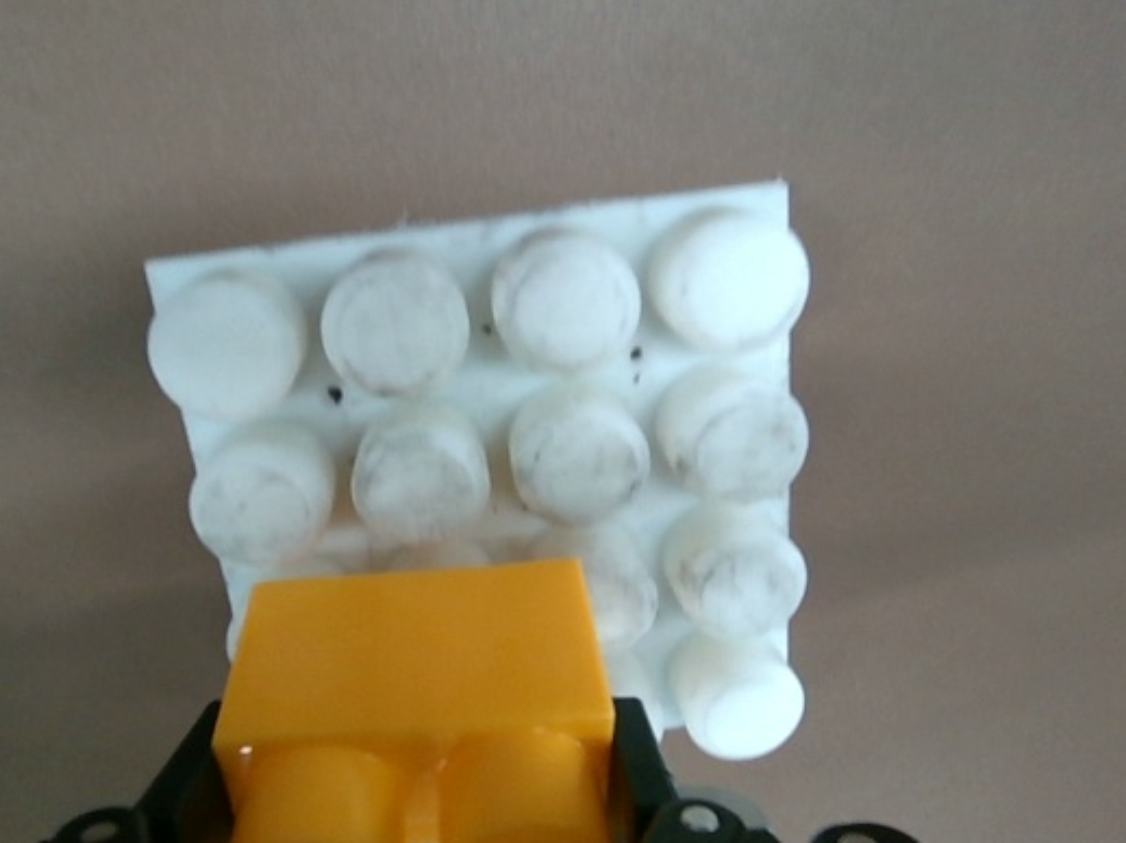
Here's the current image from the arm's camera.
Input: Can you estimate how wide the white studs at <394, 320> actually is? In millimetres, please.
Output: Close to 26 millimetres.
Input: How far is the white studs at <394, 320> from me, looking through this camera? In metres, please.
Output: Close to 0.145 metres.
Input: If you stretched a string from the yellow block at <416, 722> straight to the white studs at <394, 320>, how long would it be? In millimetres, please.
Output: ~66 millimetres
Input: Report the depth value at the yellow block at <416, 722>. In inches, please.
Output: 5.1 inches.
